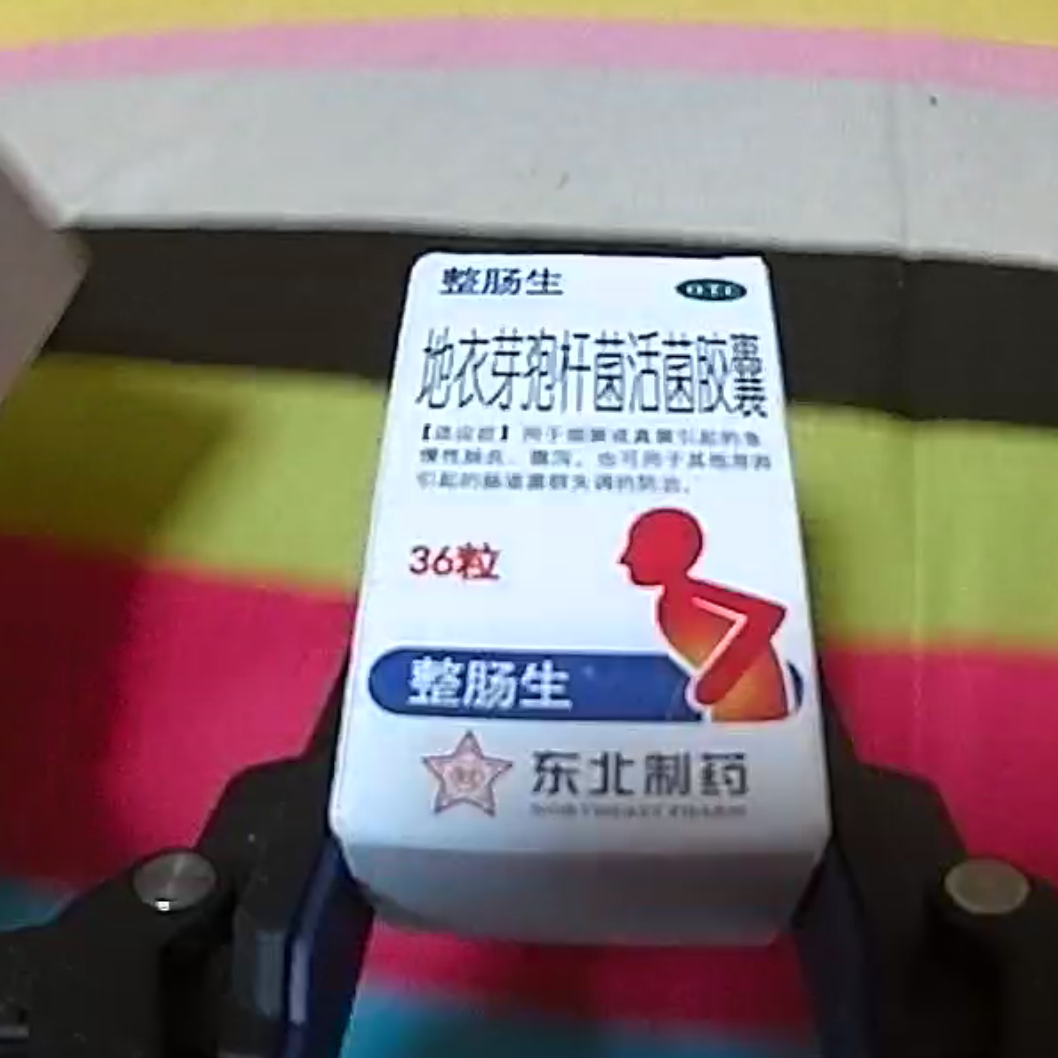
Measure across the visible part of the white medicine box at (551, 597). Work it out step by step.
True size ≈ 4.3 cm
Edge pixels: (358, 593), (811, 604)
Size in the image = √((811 - 358)² + (604 - 593)²) = 453 px
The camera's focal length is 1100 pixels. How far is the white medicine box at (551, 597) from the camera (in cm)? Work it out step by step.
Depth = focal length × true size / size in the image = 1100 × 4.3 / 453 = 10.4 cm
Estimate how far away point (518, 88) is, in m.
0.287
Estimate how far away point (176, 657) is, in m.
0.197
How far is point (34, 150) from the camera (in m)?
0.302
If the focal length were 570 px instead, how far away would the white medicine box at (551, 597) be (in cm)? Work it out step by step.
Depth = focal length × true size / size in the image = 570 × 4.3 / 453 = 5.4 cm
